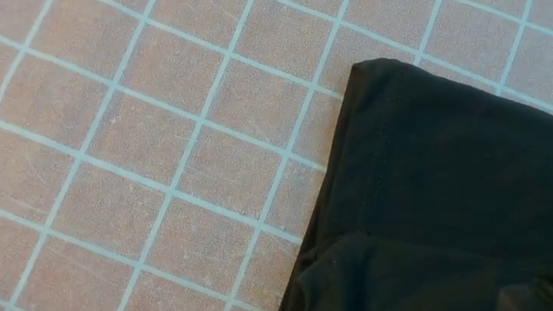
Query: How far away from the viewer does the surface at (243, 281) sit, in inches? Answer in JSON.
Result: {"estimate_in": 13.5}
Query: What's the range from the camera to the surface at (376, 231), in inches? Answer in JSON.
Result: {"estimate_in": 13.8}
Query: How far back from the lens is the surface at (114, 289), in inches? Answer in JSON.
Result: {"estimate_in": 13.3}
